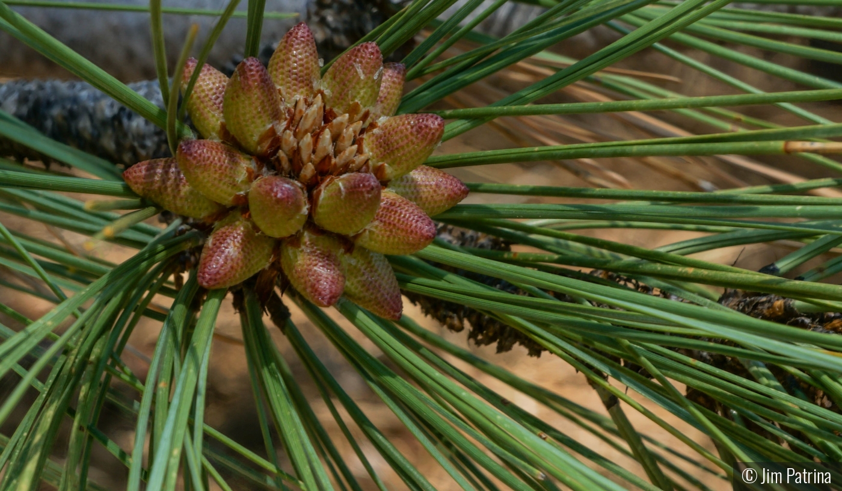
In three-dimensional space, how far apart are the reddish pink cone located at (168, 188) and the spot at (647, 207) (millimeters)?
=> Approx. 103 mm
Estimate the camera's range to the reddish pink cone located at (168, 188). I need it in millimeters.
=> Approx. 156 mm
how far apart the immature pine cone located at (305, 174) and the spot at (240, 94)
I need it in millimeters.
=> Approx. 21 mm
Depth estimate for the immature pine cone located at (305, 174), please. I need it in millimeters.
=> Approx. 157 mm
Not the pixel distance, the real one: how far is the spot at (294, 168) from the spot at (412, 144) (millimeters)?
=> Approx. 26 mm
